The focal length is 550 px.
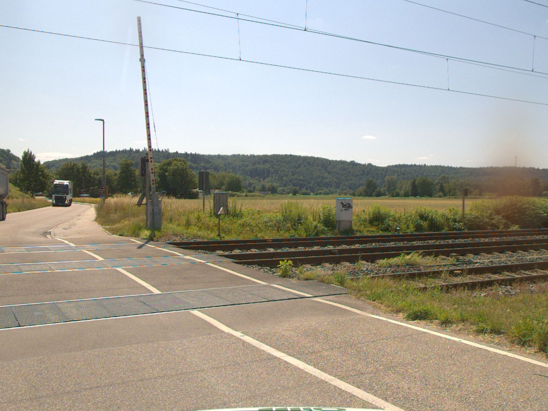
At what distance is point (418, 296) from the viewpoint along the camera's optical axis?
8353 mm

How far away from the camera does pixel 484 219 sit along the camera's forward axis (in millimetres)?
29035

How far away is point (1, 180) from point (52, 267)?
74.9ft

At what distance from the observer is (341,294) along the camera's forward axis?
9.36 m

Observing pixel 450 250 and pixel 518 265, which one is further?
pixel 450 250

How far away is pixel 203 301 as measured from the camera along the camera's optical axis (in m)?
8.53

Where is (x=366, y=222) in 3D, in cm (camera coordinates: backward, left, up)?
(-2697, -450, -77)

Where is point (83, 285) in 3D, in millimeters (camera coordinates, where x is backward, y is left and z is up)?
(-9853, 3390, -1352)

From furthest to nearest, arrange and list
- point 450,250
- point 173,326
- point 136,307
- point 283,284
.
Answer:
point 450,250
point 283,284
point 136,307
point 173,326

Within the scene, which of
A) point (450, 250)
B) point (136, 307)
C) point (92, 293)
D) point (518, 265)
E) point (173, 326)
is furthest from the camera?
point (450, 250)

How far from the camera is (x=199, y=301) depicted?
8524 millimetres

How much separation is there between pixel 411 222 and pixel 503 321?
68.0ft

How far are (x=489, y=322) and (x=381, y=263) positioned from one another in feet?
23.1

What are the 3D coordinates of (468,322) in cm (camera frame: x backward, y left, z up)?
(-682, -240, -137)

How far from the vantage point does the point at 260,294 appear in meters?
9.27

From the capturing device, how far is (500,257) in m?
15.7

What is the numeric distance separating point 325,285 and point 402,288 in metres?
1.43

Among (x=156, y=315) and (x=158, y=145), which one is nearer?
(x=156, y=315)

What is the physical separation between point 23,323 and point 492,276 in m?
10.0

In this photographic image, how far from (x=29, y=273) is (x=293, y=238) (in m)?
11.0

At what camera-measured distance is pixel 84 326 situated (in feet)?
22.7

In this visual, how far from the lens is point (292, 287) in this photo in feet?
32.7

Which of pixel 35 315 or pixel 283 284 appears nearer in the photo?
pixel 35 315
